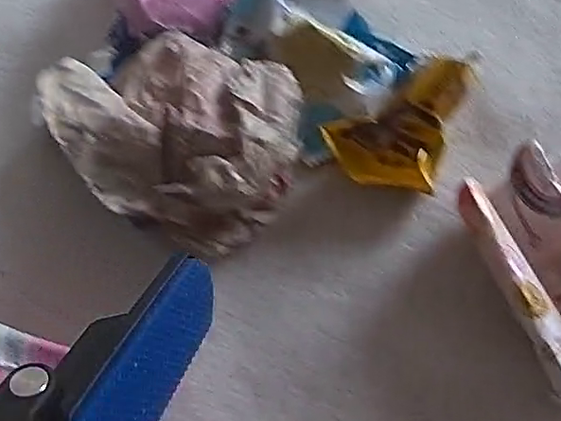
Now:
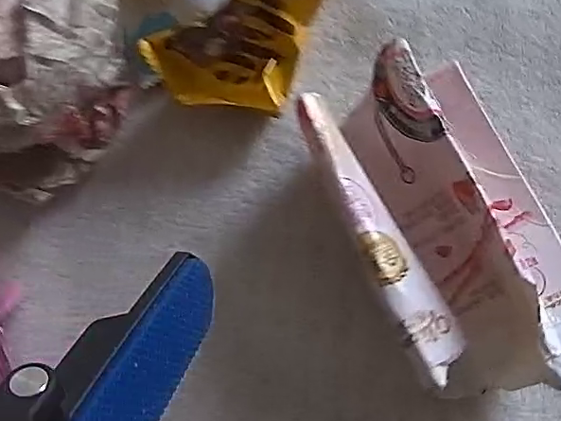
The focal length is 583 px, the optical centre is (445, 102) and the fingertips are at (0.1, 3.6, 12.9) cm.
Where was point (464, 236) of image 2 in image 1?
out of view
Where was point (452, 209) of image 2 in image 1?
out of view
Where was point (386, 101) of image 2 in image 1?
[521, 187]
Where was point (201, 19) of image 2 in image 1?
[370, 114]
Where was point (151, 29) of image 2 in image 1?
[324, 118]
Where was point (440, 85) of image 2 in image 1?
[554, 175]
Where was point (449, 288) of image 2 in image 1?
out of view
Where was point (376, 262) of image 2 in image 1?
[527, 302]
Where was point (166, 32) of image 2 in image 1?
[341, 123]
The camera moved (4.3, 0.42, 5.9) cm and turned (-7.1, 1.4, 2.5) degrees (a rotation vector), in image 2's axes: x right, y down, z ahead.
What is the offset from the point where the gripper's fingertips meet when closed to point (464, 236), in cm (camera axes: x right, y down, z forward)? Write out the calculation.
In image 1: out of view, so can't triangulate
Depth ≈ 15.0 cm
Right of the camera = (x - centre x) × depth / focal length = (464 - 445) × 15.0 / 583 = 0.5 cm
Down from the camera = (y - centre y) × depth / focal length = (236 - 102) × 15.0 / 583 = 3.4 cm
Offset = (right, down, depth) - fingertips = (0.5, 3.4, 15.0) - (0.1, 3.6, 12.9) = (0.4, -0.2, 2.1) cm
Would closing now pinch that exact spot? no
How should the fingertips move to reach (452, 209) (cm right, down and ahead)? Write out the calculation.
In image 1: out of view, so can't triangulate
Depth ≈ 15.3 cm
Right of the camera = (x - centre x) × depth / focal length = (452 - 445) × 15.3 / 583 = 0.2 cm
Down from the camera = (y - centre y) × depth / focal length = (209 - 102) × 15.3 / 583 = 2.8 cm
Offset = (right, down, depth) - fingertips = (0.2, 2.8, 15.3) - (0.1, 3.6, 12.9) = (0.1, -0.8, 2.4) cm
Would closing now pinch that exact spot? no
